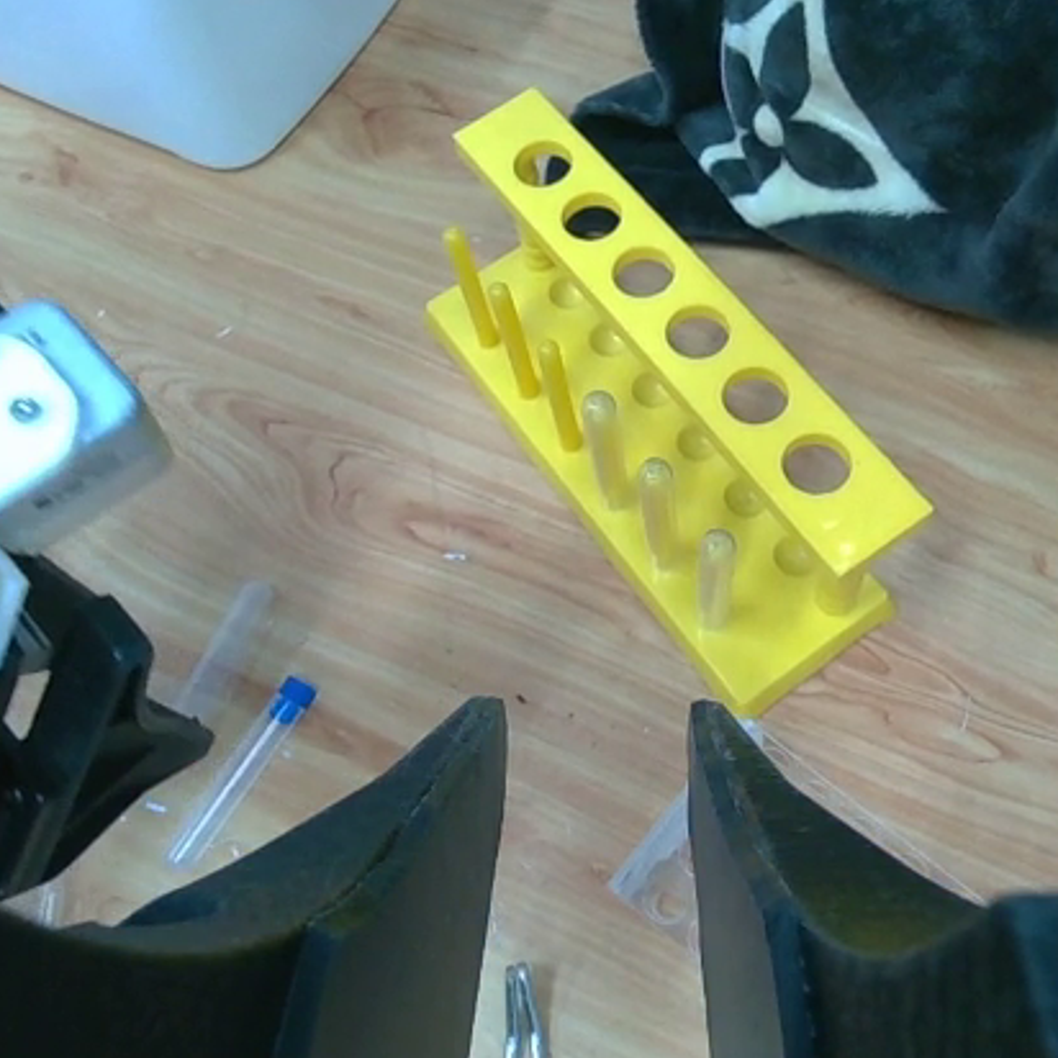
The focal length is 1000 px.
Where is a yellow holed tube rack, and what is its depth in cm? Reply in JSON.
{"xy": [607, 304], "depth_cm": 34.6}
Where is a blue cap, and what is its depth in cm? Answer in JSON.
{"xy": [294, 697], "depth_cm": 39.2}
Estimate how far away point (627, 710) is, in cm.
39.0
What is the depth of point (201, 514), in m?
0.432
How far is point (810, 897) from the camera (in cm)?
7.8
